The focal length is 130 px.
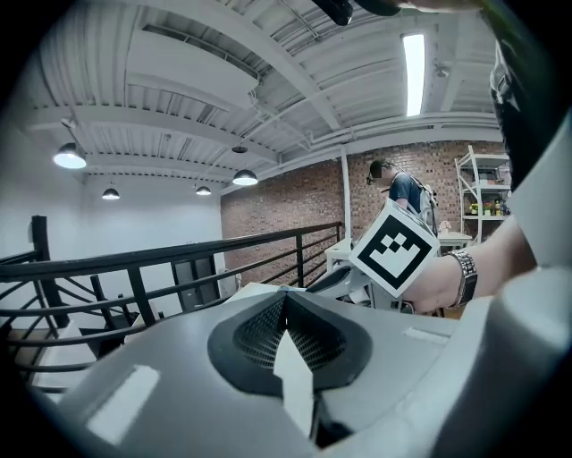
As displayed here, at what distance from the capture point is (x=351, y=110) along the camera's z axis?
184.5 centimetres

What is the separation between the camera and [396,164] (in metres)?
1.980

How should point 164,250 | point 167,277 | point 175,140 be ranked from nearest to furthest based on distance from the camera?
point 164,250 < point 175,140 < point 167,277

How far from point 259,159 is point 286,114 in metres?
2.144

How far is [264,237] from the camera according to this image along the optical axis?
1115 millimetres

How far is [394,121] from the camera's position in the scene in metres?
1.496

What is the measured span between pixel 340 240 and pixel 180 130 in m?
3.755

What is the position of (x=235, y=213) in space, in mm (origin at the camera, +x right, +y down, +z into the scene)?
(-2109, -593, 5400)

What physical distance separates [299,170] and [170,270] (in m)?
6.199

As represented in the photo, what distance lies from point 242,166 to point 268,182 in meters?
1.299

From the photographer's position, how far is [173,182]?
430.5cm

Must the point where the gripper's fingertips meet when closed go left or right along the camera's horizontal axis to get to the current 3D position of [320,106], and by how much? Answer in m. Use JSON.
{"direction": "right", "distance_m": 0.494}

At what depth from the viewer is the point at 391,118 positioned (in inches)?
59.38

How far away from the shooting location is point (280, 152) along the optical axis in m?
3.595

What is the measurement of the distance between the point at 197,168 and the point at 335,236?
4456mm

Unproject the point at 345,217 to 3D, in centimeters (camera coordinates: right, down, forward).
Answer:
(119.3, -19.8, 259.7)

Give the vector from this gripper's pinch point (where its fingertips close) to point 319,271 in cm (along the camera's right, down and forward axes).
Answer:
(78.6, 99.9, 299.1)

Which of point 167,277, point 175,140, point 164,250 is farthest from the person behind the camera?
point 167,277

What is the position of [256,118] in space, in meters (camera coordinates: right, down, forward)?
(-0.567, -2.050, 2.105)

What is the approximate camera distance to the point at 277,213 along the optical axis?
3.940 meters

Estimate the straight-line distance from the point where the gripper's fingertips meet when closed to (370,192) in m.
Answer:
2.873

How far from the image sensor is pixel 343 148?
2.435 m

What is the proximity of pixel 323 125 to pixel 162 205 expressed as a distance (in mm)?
5906

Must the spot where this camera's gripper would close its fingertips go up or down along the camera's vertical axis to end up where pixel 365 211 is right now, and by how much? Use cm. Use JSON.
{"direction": "up", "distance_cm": 37.2}

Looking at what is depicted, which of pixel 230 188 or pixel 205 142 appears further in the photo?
pixel 230 188

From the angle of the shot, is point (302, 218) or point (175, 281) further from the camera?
point (175, 281)
